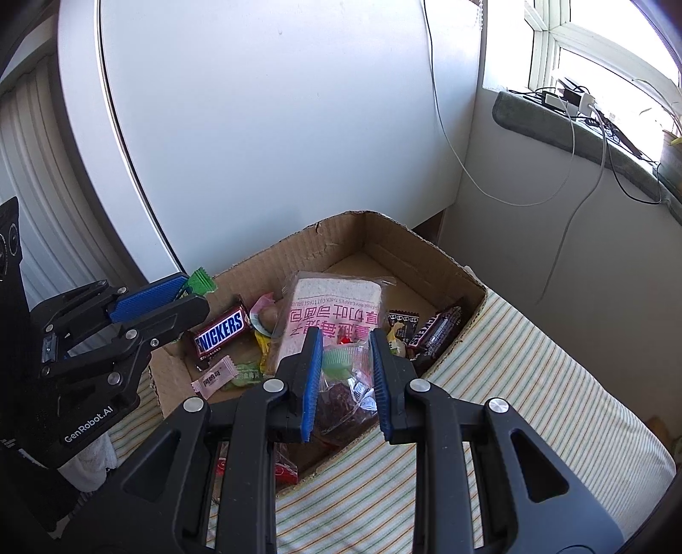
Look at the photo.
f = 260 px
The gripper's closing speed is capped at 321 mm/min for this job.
distance from camera to the cardboard box near x=264, y=260? Use a full sentence.
Answer: Relative to the camera, the cardboard box near x=264, y=260 sits at a depth of 241 mm.
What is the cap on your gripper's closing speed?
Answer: 321 mm/min
Could you work out the distance between the cardboard box near x=264, y=260 and the surface at x=564, y=239? Use a full sentence.
Answer: The straight-line distance between the cardboard box near x=264, y=260 and the surface at x=564, y=239 is 574 mm.
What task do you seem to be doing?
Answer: Sorting or picking wrapped snacks
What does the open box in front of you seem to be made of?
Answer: It seems to be made of brown corrugated cardboard.
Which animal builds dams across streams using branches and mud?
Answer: The beaver
What distance separates the surface at x=406, y=132 from the surface at x=466, y=118? Use a full sentence.
Answer: The direct distance between the surface at x=406, y=132 and the surface at x=466, y=118 works out to 211 mm.
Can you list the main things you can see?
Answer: I can see an open box holding wrapped snacks and a clear packet with pink print, a striped cloth, robot grippers, a large pale panel, and a windowsill with cables.
